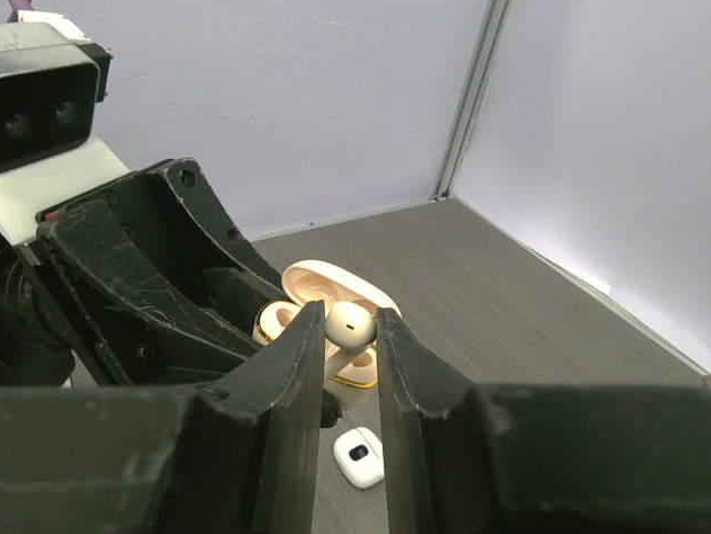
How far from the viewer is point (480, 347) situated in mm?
570

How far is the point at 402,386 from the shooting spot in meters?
0.08

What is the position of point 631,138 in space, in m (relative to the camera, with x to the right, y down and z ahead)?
(0.410, -0.191, 0.645)

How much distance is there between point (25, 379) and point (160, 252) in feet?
0.58

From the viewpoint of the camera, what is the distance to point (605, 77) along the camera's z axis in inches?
25.84

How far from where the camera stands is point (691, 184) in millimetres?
595

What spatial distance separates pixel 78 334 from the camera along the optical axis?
169 millimetres

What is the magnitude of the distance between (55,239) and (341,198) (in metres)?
0.70

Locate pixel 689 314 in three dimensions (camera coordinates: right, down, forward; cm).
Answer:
(48.7, 7.0, 63.5)

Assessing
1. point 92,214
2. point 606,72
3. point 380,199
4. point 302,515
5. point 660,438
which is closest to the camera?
point 660,438

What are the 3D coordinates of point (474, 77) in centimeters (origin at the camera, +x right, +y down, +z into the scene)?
(22.2, -35.5, 81.9)

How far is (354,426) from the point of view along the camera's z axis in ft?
1.48

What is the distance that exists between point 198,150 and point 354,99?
0.870 feet

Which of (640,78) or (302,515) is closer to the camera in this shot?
(302,515)

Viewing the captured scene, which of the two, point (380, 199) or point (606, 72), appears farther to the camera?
point (380, 199)

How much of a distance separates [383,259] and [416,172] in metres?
0.29

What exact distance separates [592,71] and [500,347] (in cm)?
45.2

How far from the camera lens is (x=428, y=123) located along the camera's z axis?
84.1 cm

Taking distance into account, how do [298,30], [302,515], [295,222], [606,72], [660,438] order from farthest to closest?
[295,222], [606,72], [298,30], [302,515], [660,438]

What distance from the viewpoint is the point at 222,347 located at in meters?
0.16

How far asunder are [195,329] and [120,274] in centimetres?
3.2

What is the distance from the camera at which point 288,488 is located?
0.231 ft
